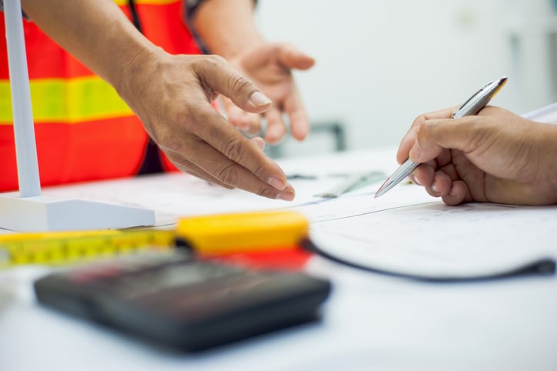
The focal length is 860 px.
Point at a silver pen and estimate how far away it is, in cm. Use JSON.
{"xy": [461, 112], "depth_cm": 61.8}
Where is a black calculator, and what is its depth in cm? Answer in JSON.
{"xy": [185, 297], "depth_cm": 37.6}
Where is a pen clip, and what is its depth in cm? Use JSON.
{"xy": [473, 97], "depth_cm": 62.3}
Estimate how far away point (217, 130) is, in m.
0.608
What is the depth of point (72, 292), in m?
0.398
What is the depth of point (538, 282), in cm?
42.4
